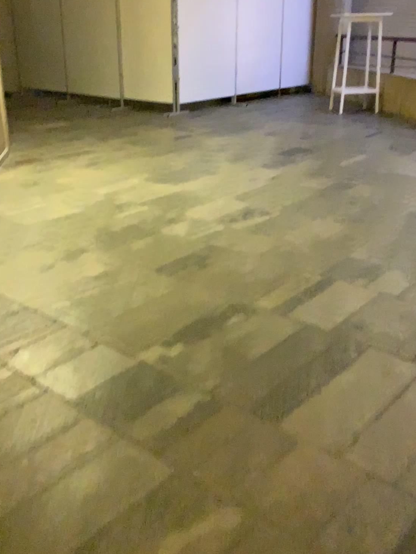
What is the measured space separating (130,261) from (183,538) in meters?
1.65

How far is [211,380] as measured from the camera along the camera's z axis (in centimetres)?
193

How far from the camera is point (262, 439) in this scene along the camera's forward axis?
167 centimetres

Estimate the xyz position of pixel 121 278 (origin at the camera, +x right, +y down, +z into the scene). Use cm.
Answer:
(-38, 1, 265)

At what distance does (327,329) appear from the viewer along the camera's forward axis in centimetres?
226

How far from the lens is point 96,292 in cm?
252

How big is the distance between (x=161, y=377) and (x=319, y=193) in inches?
92.7

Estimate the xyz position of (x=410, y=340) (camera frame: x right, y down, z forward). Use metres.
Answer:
(0.72, 0.23, 2.17)

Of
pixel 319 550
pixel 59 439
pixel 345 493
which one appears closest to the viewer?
pixel 319 550

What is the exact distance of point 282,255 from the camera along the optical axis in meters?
2.93

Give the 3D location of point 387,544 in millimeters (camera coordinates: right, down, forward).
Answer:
(391, 581, 1340)

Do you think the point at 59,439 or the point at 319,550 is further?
the point at 59,439

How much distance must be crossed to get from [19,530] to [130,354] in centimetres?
78

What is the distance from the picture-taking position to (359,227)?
3.33m

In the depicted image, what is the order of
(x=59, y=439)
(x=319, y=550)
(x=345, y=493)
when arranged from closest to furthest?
(x=319, y=550) → (x=345, y=493) → (x=59, y=439)

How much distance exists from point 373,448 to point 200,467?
0.47 m

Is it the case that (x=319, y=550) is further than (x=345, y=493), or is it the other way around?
(x=345, y=493)

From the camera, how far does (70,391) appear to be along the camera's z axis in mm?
1870

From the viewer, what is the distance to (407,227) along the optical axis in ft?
10.9

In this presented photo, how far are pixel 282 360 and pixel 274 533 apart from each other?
0.74m

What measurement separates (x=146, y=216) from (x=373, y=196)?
1.51m

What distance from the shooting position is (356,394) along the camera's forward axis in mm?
1863
